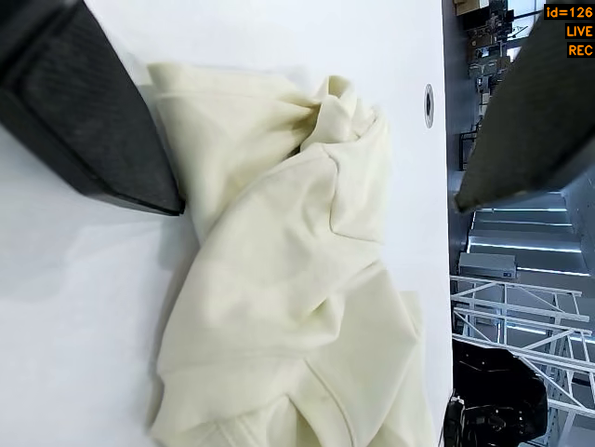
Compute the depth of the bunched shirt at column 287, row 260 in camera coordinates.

The range from the camera to the bunched shirt at column 287, row 260 is 111 mm.

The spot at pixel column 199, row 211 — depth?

The spot at pixel column 199, row 211 lies at roughly 95 mm from the camera.

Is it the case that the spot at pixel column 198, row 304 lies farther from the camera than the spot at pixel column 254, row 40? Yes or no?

no

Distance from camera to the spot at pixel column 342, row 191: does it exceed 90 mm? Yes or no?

yes

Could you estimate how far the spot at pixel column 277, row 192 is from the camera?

Seen from the camera, the spot at pixel column 277, row 192 lies at a depth of 109 mm.

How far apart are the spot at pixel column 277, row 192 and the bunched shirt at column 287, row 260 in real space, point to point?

The direct distance between the spot at pixel column 277, row 192 and the bunched shirt at column 287, row 260 works out to 27 mm.

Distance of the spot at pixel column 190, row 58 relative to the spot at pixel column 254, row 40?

The straight-line distance between the spot at pixel column 254, row 40 and the spot at pixel column 190, row 58 is 39 mm.

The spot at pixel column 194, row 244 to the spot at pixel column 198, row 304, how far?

The distance separating the spot at pixel column 194, row 244 and the spot at pixel column 198, row 304 is roughly 20 mm.

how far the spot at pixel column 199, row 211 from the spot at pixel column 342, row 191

Measured point to point, the spot at pixel column 199, row 211 and the spot at pixel column 342, row 191 are 65 mm apart.

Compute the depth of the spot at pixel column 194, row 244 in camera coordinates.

In this image, the depth of the spot at pixel column 194, row 244 is roughly 100 mm.

